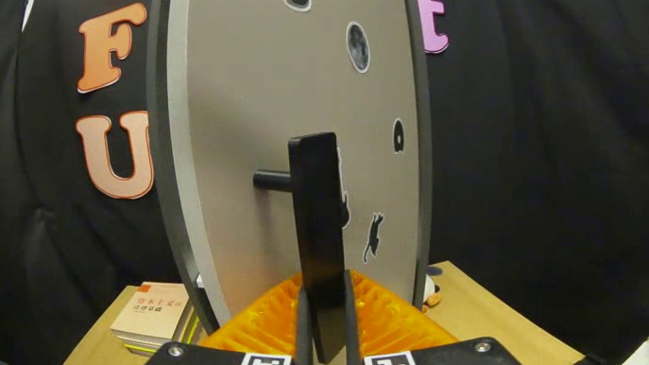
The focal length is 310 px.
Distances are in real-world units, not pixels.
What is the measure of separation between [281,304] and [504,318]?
2.296ft

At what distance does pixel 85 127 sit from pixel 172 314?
60.1 centimetres

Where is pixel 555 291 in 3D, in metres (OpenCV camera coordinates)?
(0.811, 0.483, 0.808)

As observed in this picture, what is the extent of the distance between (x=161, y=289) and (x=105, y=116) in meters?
0.54

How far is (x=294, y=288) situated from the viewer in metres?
0.14

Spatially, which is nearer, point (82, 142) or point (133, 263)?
point (82, 142)

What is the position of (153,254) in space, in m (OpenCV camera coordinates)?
(-0.475, 0.248, 0.757)

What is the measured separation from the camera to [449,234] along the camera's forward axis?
957 millimetres

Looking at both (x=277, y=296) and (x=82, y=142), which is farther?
(x=82, y=142)

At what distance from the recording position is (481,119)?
87.8cm

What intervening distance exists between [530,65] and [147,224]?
1.31 meters

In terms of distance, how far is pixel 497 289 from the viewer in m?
1.04

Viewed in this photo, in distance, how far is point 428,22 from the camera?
791 millimetres

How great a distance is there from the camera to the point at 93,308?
29.53 inches

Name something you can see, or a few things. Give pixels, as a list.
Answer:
- grey door [270,76]

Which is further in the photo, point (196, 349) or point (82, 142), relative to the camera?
point (82, 142)

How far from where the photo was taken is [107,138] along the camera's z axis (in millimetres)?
675

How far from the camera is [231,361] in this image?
0.243ft
